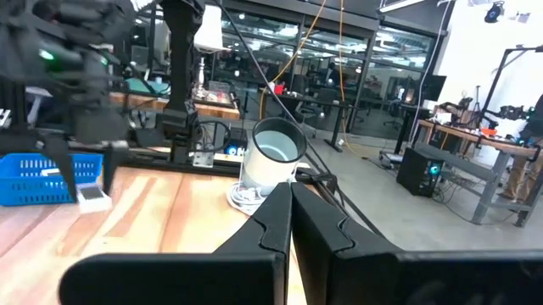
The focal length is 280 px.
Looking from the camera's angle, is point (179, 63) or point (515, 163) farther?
point (515, 163)

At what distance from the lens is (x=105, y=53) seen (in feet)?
1.221

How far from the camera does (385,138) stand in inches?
205.35

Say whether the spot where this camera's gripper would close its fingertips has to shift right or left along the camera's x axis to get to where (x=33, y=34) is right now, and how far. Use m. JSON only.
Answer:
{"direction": "left", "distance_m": 0.262}

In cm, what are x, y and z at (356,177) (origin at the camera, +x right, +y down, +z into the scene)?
(113.1, 35.7, 363.5)

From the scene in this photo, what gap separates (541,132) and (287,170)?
141.37 inches

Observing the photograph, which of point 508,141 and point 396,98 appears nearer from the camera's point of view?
point 508,141

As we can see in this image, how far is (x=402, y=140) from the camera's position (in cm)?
475.7

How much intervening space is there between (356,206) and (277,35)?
3303 millimetres

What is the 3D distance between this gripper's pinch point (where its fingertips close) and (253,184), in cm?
47.2

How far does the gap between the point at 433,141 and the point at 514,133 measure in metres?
0.817

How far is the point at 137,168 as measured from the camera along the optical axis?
0.681 meters

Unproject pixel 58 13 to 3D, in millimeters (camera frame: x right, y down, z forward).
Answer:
(-256, -164, 328)

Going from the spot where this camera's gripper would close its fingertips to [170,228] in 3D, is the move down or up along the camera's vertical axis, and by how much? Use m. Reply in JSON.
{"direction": "down", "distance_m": 0.116}

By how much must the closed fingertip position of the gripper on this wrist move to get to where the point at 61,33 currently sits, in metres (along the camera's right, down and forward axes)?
(-0.257, -0.156, 0.211)

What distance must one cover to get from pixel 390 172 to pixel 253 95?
2578mm

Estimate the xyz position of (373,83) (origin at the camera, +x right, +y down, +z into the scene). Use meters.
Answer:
(1.868, -1.219, 4.997)

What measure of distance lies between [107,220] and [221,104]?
1.424 metres

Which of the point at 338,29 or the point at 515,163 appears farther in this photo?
the point at 338,29

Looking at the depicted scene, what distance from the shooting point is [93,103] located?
0.350m

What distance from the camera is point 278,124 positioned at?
1.875ft

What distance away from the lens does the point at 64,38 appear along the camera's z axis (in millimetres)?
325

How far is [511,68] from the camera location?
134.42 inches

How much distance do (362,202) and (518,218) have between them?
1.858 meters

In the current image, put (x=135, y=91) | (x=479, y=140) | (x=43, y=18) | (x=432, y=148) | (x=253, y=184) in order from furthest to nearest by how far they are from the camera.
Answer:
(x=432, y=148) > (x=479, y=140) > (x=135, y=91) > (x=253, y=184) > (x=43, y=18)

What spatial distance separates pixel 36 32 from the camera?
0.292 meters

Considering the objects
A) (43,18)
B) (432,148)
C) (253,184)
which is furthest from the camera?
(432,148)
